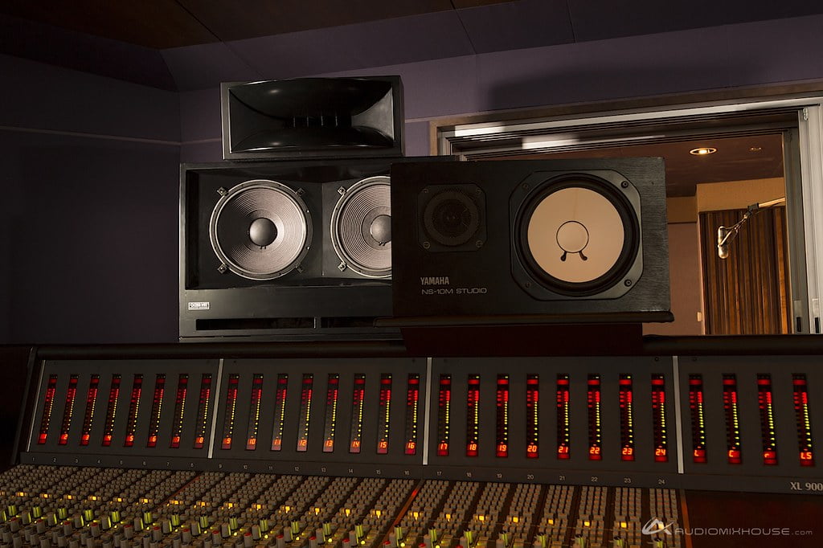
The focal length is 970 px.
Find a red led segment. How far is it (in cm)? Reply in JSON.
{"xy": [767, 419], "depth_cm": 137.3}
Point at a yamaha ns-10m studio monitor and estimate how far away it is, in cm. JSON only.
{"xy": [529, 242], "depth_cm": 137.2}
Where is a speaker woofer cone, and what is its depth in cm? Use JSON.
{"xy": [578, 235], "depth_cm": 136.3}
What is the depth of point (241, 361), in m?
1.58
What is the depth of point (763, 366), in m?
1.40
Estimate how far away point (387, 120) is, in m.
1.81
